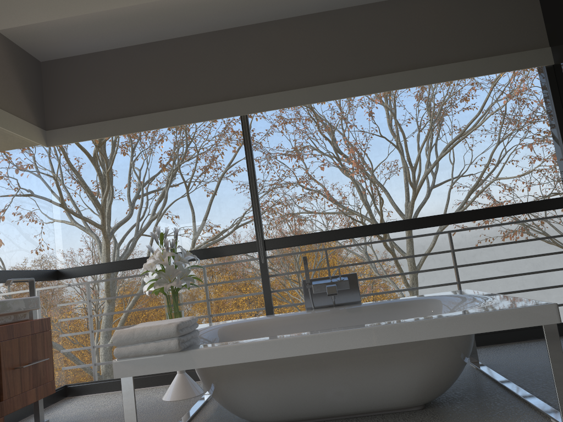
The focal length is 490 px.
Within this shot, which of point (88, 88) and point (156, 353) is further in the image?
point (88, 88)

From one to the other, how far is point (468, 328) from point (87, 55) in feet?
13.1

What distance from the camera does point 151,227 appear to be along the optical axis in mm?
6380

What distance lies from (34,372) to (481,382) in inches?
105

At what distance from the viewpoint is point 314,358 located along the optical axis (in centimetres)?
232

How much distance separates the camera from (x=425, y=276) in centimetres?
554

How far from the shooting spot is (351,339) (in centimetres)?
211

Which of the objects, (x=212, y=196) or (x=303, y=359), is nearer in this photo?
(x=303, y=359)

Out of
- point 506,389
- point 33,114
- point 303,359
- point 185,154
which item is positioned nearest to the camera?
point 303,359

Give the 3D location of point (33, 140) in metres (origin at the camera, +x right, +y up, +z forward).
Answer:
(-2.12, 0.56, 4.17)

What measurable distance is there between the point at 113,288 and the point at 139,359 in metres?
15.5

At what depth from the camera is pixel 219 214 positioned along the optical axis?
6.12 metres

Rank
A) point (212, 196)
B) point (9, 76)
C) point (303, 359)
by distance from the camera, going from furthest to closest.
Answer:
point (212, 196) > point (9, 76) > point (303, 359)

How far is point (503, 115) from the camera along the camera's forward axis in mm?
16162

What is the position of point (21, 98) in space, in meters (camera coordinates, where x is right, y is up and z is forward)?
(-2.19, 0.90, 4.09)

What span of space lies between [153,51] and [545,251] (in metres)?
4.84

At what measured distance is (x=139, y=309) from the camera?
809cm

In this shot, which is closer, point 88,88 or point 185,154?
point 88,88

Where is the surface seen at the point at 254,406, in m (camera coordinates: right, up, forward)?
(-0.13, -1.00, 2.44)

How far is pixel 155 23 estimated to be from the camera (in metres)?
4.12

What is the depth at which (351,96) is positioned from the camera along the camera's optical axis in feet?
13.7

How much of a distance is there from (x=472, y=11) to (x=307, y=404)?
11.6ft

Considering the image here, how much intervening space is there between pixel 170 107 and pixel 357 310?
2421 millimetres
